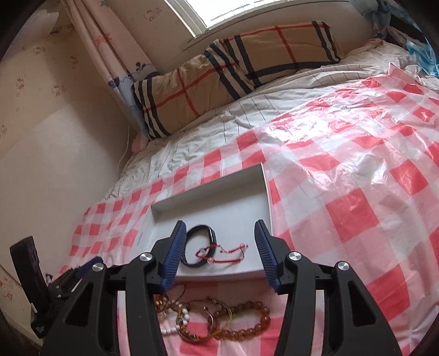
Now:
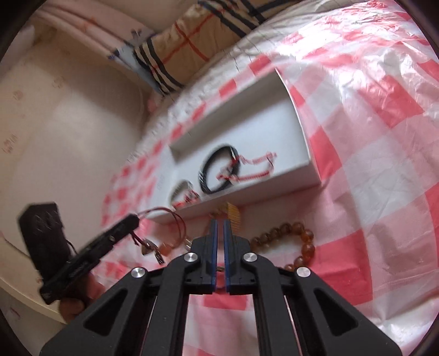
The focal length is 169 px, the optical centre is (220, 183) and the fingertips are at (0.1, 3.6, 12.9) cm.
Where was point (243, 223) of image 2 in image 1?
[215, 296]
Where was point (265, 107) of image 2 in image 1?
[244, 195]
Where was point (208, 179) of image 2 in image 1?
[187, 252]
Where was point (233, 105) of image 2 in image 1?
[216, 186]
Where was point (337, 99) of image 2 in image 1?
[306, 209]
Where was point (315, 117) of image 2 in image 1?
[285, 219]
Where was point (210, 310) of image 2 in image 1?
[185, 355]
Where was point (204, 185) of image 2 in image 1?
[183, 257]
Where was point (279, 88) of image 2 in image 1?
[259, 180]
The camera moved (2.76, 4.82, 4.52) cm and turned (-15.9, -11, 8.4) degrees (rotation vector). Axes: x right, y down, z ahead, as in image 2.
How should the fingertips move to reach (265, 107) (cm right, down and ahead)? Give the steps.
In image 1: (244, 195)
Lens distortion: too large to triangulate
Depth by eye: about 23.6 cm
Right of the camera: about 6.9 cm
Down from the camera: about -11.9 cm
Offset = (right, down, depth) - fingertips = (6.9, -11.9, 23.6) - (0.1, 3.6, 12.9) = (6.8, -15.5, 10.7) cm
Would the fingertips close on that exact spot? no
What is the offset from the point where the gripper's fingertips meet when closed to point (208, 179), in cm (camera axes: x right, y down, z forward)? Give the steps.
In image 1: (187, 252)
Lens distortion: too large to triangulate
Depth by eye: about 25.7 cm
Right of the camera = (x - centre x) * depth / focal length = (208 - 220) * 25.7 / 169 = -1.8 cm
Down from the camera = (y - centre y) * depth / focal length = (179 - 183) * 25.7 / 169 = -0.6 cm
Offset = (right, down, depth) - fingertips = (-1.8, -0.6, 25.7) - (0.1, 3.6, 12.9) = (-1.9, -4.2, 12.8) cm
Would the fingertips close on that exact spot? no
